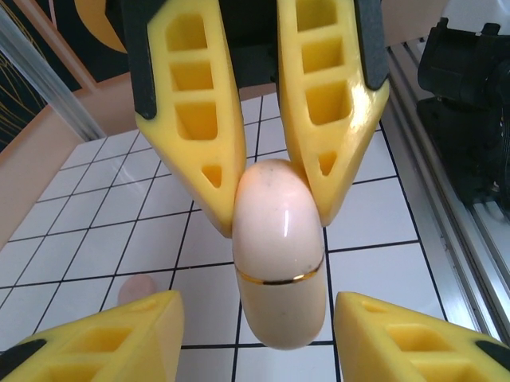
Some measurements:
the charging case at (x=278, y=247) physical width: 0.9in
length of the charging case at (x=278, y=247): 2.0in
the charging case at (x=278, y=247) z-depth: 2.7in
